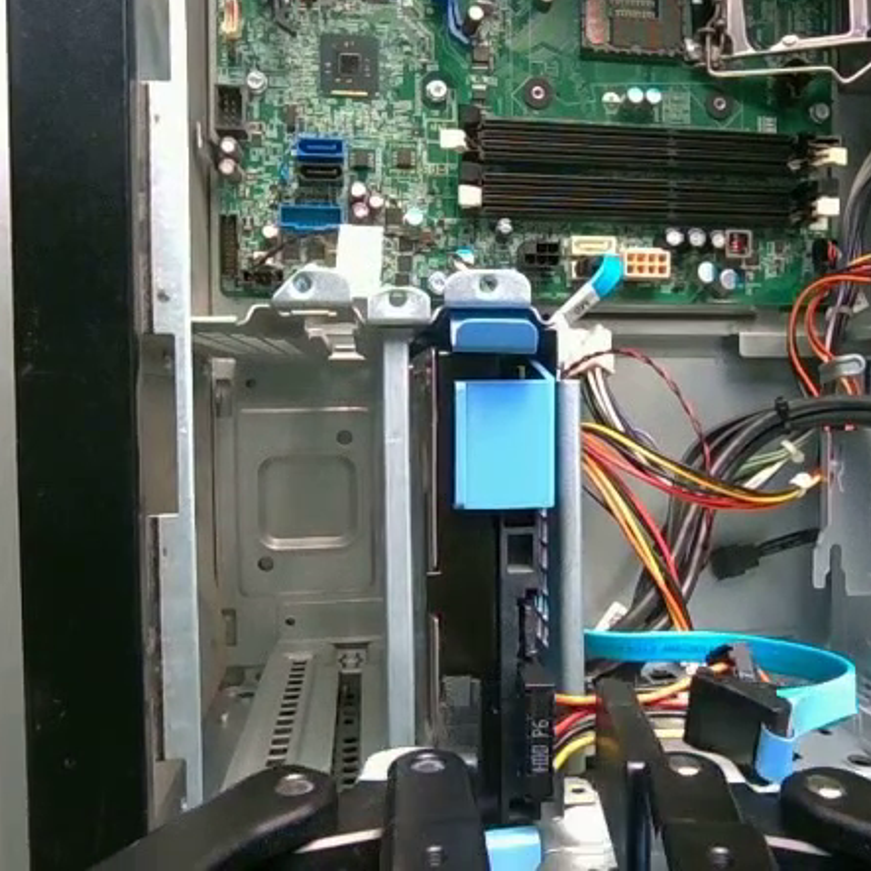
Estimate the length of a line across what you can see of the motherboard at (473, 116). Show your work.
Actual span ≈ 23.9 cm
Endpoints: (215, 116), (830, 116)
Span in the image = 830 − 215 = 615 px
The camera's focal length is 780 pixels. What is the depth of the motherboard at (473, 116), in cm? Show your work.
Depth = focal length × actual span ÷ span in the image = 780 × 23.9 ÷ 615 = 30.3 cm
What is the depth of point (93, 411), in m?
0.129
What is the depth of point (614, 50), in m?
0.300
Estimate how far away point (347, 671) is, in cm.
27.2
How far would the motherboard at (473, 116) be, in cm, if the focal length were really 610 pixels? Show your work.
Depth = focal length × actual span ÷ span in the image = 610 × 23.9 ÷ 615 = 23.7 cm
